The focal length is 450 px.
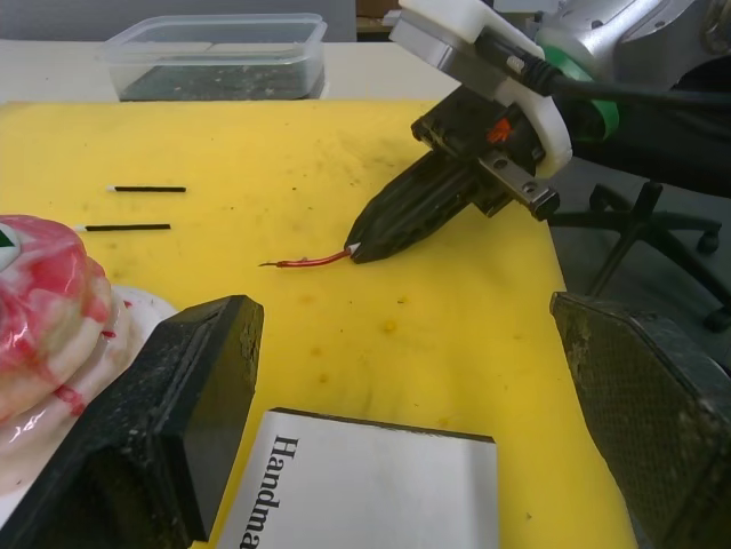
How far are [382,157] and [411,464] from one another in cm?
24.0

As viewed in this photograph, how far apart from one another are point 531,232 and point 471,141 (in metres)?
0.084

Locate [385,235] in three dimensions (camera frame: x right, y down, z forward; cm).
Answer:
(1.1, -2.3, 23.3)

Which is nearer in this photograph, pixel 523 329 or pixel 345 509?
pixel 345 509

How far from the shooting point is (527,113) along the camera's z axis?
198 millimetres

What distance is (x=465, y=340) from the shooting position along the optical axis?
0.694 ft

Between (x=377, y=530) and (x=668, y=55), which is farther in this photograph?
(x=668, y=55)

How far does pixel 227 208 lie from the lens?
11.55 inches

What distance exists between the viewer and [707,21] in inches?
8.17

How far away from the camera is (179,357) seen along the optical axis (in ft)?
0.220

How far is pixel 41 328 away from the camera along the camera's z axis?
130 mm

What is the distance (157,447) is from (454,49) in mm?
177

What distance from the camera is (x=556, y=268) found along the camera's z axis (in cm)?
24.5

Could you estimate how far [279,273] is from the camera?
0.804 ft

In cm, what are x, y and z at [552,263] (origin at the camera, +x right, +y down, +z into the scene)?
(10.3, -0.9, 24.8)

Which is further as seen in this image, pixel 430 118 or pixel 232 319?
pixel 430 118

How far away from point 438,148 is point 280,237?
104 millimetres

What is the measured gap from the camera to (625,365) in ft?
0.243

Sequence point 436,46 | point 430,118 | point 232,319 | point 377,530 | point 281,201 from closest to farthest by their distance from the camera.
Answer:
point 232,319, point 377,530, point 436,46, point 430,118, point 281,201

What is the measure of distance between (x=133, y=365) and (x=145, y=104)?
1.496 feet

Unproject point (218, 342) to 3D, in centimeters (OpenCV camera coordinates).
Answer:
(-2.3, 1.0, 7.1)

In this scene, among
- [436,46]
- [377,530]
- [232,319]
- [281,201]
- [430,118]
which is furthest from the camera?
[281,201]

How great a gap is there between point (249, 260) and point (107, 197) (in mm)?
130
